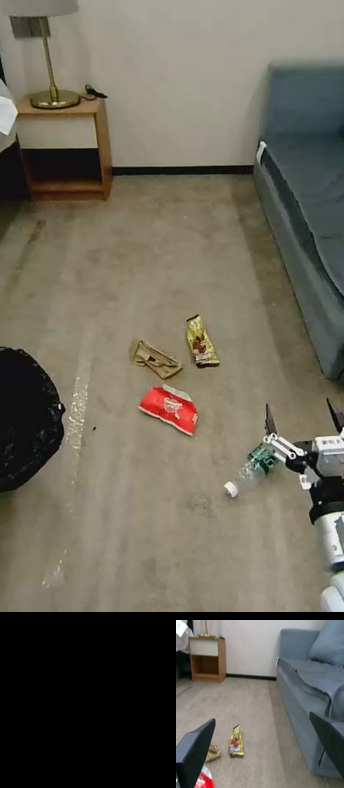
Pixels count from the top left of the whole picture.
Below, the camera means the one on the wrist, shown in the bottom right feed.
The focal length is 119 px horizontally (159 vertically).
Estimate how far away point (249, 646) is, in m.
1.800
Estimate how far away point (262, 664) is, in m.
1.862
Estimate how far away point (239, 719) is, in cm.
89.9
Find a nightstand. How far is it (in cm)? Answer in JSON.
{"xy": [208, 659], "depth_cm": 183.7}
